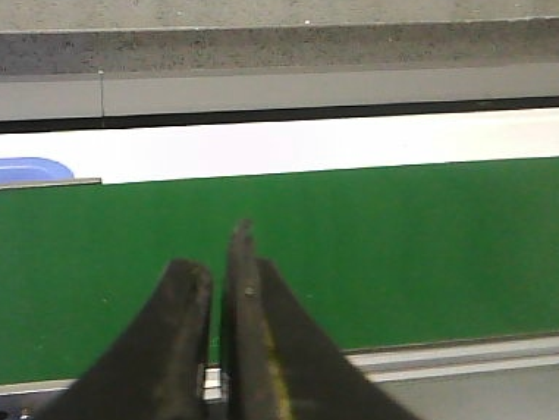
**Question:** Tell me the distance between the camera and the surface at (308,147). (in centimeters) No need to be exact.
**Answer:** The distance from the camera to the surface at (308,147) comes out to 62 cm.

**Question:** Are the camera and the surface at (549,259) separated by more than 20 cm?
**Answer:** Yes.

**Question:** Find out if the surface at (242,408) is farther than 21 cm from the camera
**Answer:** No.

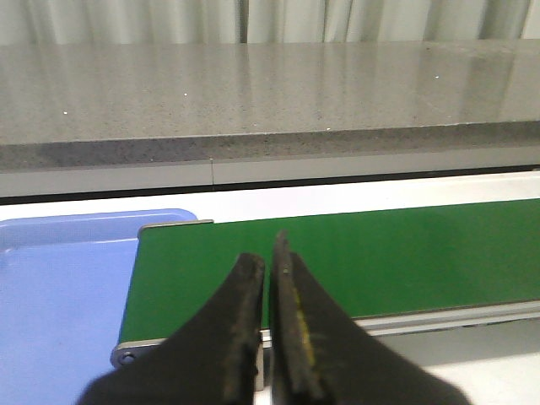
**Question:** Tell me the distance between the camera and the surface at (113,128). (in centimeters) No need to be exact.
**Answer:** The distance from the camera to the surface at (113,128) comes out to 61 cm.

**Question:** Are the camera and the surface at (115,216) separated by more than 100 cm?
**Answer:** No.

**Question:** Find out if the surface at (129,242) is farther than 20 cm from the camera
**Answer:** Yes.

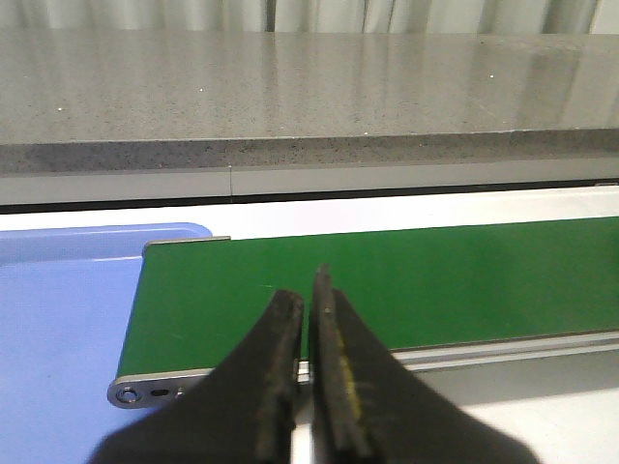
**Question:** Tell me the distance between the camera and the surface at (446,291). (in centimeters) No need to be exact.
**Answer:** The distance from the camera to the surface at (446,291) comes out to 40 cm.

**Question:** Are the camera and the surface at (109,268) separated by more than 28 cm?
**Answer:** Yes.

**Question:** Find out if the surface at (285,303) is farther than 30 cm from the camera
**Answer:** No.

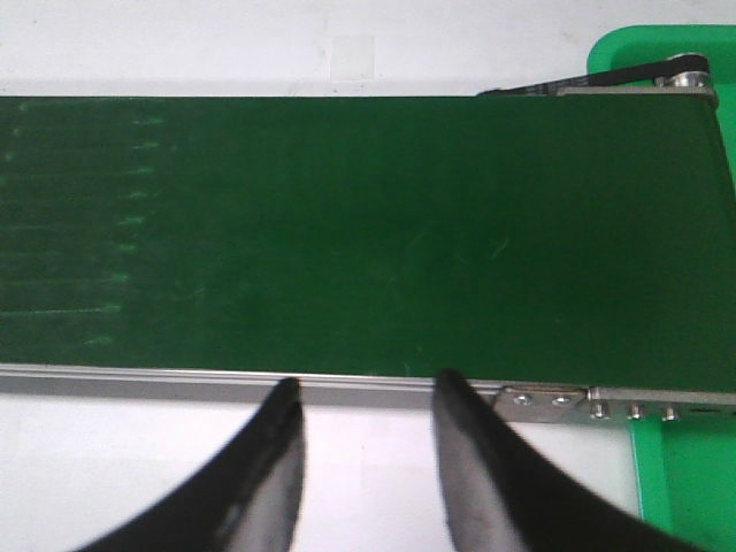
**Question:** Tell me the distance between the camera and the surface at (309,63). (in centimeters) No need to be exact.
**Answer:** The distance from the camera to the surface at (309,63) comes out to 40 cm.

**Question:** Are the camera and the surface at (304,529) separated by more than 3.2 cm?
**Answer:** Yes.

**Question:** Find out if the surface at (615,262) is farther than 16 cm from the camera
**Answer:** Yes.

